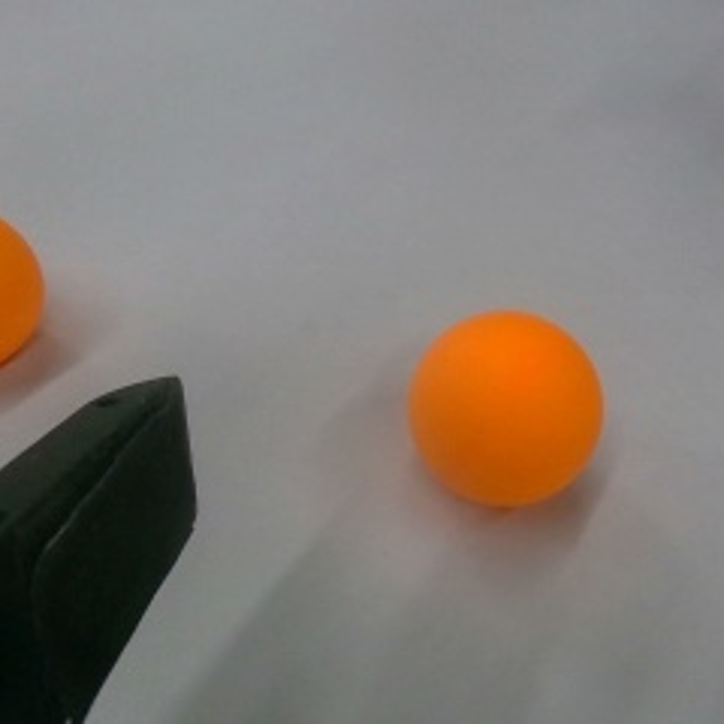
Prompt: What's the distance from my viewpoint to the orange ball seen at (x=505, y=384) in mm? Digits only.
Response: 120

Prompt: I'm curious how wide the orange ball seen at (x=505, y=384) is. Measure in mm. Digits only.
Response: 37

